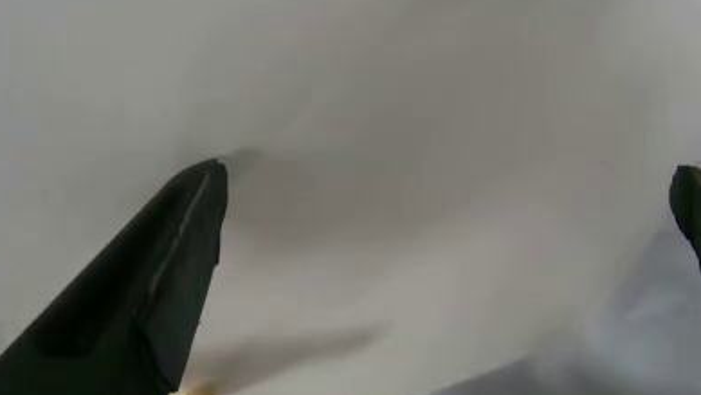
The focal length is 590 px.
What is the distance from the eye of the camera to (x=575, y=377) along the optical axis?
692 mm

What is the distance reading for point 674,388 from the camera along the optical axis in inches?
24.74

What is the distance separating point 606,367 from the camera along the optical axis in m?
0.673

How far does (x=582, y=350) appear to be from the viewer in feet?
2.268
